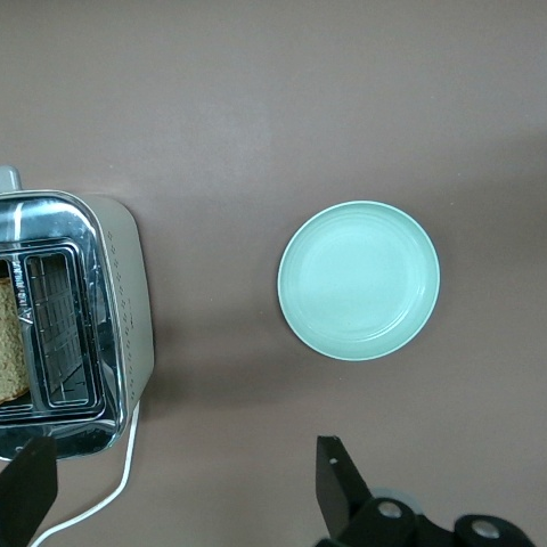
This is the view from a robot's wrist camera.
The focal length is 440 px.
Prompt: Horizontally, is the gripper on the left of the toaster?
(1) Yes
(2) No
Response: 2

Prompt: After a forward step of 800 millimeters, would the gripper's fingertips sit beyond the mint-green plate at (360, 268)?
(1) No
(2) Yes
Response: 2

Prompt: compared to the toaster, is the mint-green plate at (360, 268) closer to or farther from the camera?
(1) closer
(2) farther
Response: 2

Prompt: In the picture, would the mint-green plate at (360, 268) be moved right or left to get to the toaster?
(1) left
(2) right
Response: 1

